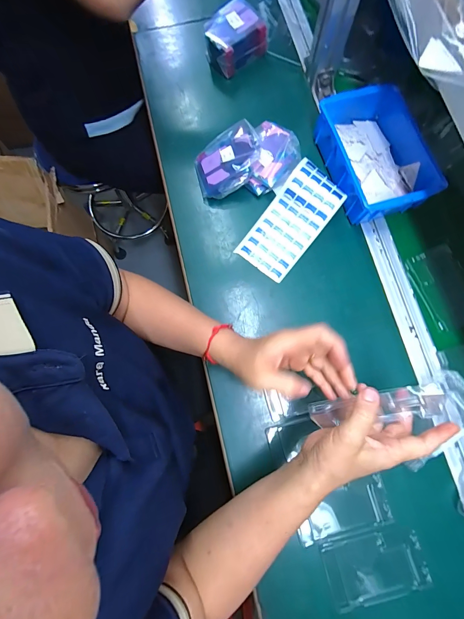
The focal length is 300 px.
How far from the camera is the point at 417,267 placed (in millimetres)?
481

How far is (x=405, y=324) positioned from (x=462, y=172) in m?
0.275

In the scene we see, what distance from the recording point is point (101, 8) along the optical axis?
1.411 ft

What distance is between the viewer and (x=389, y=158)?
508mm

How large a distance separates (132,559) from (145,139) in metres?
0.778

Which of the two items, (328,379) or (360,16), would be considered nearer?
(328,379)

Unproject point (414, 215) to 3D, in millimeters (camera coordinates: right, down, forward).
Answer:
(295, -153, 494)

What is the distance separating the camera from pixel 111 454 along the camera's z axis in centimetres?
25.0

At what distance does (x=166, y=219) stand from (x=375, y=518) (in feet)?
3.613

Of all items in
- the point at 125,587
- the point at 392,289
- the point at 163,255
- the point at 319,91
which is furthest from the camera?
the point at 163,255

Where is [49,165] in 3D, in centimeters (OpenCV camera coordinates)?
(-48.2, -38.1, 80.4)

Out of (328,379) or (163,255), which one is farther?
(163,255)

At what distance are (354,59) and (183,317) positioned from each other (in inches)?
23.20

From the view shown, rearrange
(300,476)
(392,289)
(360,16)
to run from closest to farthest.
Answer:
(300,476), (392,289), (360,16)

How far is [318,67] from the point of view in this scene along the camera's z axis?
1.719ft

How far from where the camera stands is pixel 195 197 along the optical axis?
1.706 feet

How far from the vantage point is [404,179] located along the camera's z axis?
19.78 inches

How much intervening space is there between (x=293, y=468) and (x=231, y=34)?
2.217 feet

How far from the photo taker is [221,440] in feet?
1.436

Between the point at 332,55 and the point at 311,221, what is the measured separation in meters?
0.287

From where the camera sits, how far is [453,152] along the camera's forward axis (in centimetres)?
51.5

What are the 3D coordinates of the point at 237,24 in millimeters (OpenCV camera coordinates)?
(10, -496, 532)

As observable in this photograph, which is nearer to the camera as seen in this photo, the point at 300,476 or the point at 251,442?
the point at 300,476
